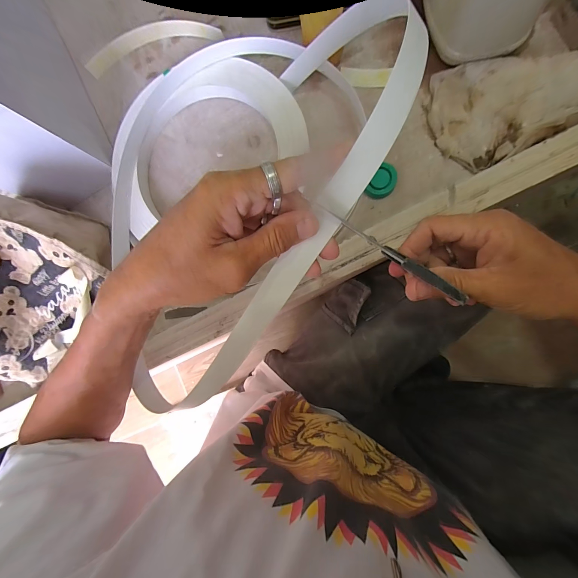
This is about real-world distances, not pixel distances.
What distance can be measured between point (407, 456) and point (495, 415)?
118 millimetres

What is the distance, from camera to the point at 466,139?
0.321m

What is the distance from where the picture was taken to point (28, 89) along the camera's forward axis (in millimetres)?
304

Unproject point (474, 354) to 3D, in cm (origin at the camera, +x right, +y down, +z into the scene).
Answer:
(40.9, 14.5, 62.4)

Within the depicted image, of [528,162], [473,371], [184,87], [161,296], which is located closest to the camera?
[161,296]

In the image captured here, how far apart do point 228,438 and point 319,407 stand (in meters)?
0.174

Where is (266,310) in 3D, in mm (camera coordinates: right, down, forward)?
(-16, 16, 206)

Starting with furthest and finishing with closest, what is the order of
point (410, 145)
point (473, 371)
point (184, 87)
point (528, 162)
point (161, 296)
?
point (473, 371)
point (184, 87)
point (410, 145)
point (528, 162)
point (161, 296)

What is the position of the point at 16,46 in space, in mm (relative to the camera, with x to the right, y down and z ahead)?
(-310, -276, 322)

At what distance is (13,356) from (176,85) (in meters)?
0.398

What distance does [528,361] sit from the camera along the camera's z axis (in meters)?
0.620

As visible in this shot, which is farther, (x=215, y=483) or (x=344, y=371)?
(x=344, y=371)

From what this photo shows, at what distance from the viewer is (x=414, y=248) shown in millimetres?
221

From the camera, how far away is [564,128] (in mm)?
282

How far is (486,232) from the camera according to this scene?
0.193 m

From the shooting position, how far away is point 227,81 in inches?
14.20

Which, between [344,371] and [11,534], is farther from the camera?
[344,371]

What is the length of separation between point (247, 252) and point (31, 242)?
0.299 meters

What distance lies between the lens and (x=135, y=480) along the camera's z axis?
22.1cm

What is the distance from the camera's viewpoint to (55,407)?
238 millimetres

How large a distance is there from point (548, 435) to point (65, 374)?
448 mm

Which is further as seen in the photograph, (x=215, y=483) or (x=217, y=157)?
(x=217, y=157)

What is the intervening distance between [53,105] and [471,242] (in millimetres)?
461
